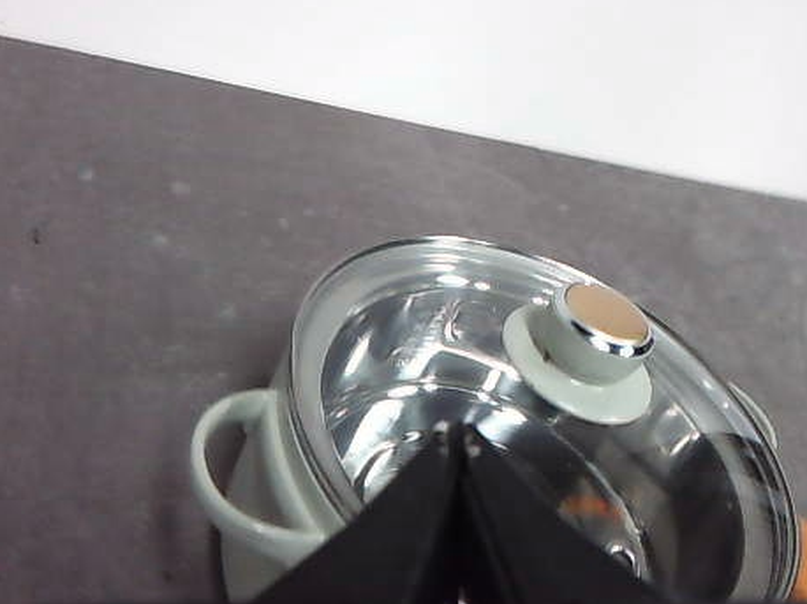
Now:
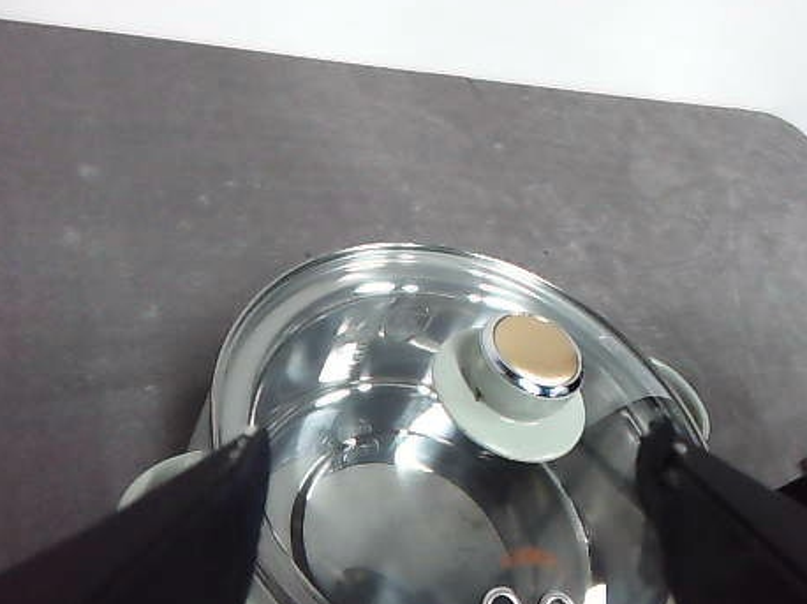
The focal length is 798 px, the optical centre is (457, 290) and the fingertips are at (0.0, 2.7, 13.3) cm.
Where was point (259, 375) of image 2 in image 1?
[334, 347]
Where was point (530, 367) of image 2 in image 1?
[601, 327]
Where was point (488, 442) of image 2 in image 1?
[557, 399]
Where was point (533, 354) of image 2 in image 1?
[604, 316]
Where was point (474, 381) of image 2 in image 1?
[544, 342]
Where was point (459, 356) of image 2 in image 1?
[528, 323]
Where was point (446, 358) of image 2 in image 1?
[517, 329]
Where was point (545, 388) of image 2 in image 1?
[615, 346]
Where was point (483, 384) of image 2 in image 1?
[553, 344]
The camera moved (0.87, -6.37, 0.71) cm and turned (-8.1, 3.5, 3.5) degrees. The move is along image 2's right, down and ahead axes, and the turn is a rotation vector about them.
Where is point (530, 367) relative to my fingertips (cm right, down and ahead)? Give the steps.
Same point in image 1: (601, 327)
Lens distortion: small
Corrected for the turn = (601, 327) rotated by (8.1, -3.5, -3.5) degrees = (550, 207)
Disparity in y = 207 - 367 = -160 px
Pixels from centre = 207 - 290 = -83 px
Depth = (focal length * move down - pixels from centre * move ahead) / disparity = (798 * (-6.37) - (-83) * 0.71) / (-160) = (-5083.26 - (-58.93)) / (-160) = -5024.33 / (-160) = 31.4 cm
Right of the camera = (x - centre x) * depth / focal length = (530 - 457) * 31.4 / 798 = 2.9 cm
Down from the camera = (y - centre y) * depth / focal length = (367 - 290) * 31.4 / 798 = 3.0 cm
From the fingertips = (right, down, depth) - fingertips = (2.9, 3.0, 31.4) - (0.0, 2.7, 13.3) = (2.9, 0.3, 18.1) cm
Between the fingers? no
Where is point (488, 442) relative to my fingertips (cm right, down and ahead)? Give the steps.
Same point in image 1: (557, 399)
Lens distortion: small
Corrected for the turn = (557, 399) rotated by (8.1, -3.5, -3.5) degrees = (510, 281)
Disparity in y = 281 - 442 = -161 px
Pixels from centre = 281 - 290 = -9 px
Depth = (focal length * move down - pixels from centre * move ahead) / disparity = (798 * (-6.37) - (-9) * 0.71) / (-161) = (-5083.26 - (-6.39)) / (-161) = -5076.87 / (-161) = 31.5 cm
Right of the camera = (x - centre x) * depth / focal length = (488 - 457) * 31.5 / 798 = 1.2 cm
Down from the camera = (y - centre y) * depth / focal length = (442 - 290) * 31.5 / 798 = 6.0 cm
From the fingertips = (right, down, depth) - fingertips = (1.2, 6.0, 31.5) - (0.0, 2.7, 13.3) = (1.2, 3.3, 18.2) cm
Between the fingers? no
